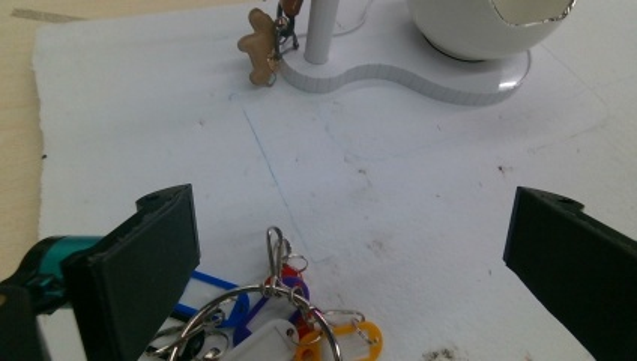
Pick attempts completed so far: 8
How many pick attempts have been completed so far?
8 pick attempts
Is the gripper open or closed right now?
Open
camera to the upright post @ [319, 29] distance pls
About 24.2 cm.
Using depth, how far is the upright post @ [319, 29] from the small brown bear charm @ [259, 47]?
About 4.7 cm.
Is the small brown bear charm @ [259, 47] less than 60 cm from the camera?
Yes.
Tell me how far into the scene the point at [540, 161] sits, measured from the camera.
About 26.6 cm.
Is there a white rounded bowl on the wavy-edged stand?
Yes, a white rounded bowl sits on the stand.
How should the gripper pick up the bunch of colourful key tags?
Grip the large metal ring
